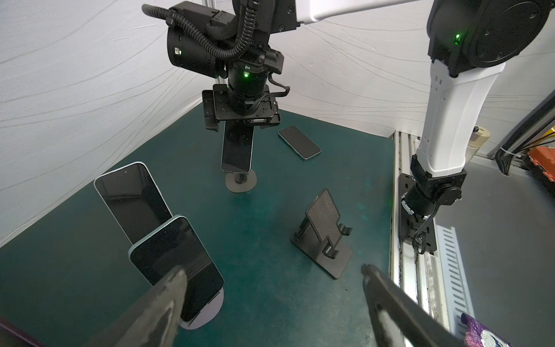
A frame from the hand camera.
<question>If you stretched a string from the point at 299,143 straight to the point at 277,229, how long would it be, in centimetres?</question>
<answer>roughly 28.0 cm</answer>
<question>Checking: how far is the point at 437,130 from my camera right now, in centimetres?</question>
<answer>roughly 30.7 cm</answer>
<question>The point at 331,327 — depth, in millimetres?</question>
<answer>roughly 318 mm</answer>
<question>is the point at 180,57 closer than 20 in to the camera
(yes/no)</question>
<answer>yes</answer>
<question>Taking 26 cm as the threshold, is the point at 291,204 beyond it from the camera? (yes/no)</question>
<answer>yes</answer>
